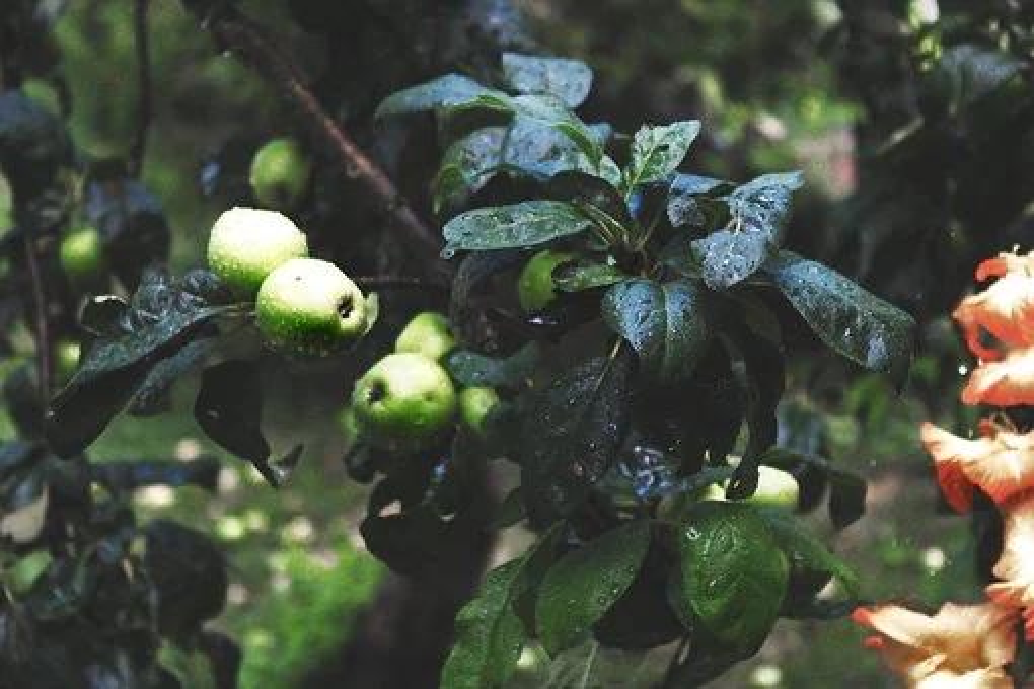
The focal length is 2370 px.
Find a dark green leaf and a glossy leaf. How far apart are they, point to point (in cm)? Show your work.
Dark green leaf: at (126, 357), depth ≈ 108.5 cm
Glossy leaf: at (572, 436), depth ≈ 107.1 cm
Gap across the image ≈ 20.7 cm
Depth gap = 108.5 - 107.1 = 1.4 cm
Straight-line distance = √(gap across the image² + depth gap²) = √(20.7² + 1.4²) = 20.7 cm
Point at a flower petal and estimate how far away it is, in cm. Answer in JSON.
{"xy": [943, 639], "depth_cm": 113.9}
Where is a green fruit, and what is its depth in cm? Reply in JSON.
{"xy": [311, 309], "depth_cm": 105.8}
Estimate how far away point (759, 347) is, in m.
1.082
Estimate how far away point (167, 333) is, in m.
1.089
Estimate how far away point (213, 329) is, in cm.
114.3
